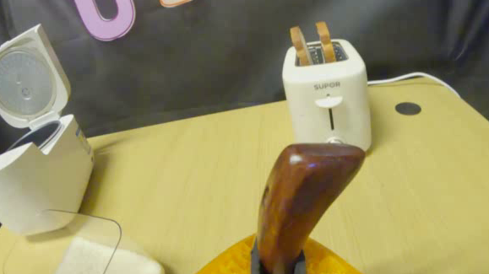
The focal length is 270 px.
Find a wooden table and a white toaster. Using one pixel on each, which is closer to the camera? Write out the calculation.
Wooden table: at (481, 214), depth ≈ 27.4 cm
White toaster: at (327, 88), depth ≈ 37.4 cm
Comparison: 27.4 < 37.4
Closer to the camera: wooden table
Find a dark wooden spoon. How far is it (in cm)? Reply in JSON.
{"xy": [300, 197], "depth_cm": 8.4}
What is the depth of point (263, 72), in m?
0.755
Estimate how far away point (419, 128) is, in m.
0.476
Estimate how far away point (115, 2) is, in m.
0.618
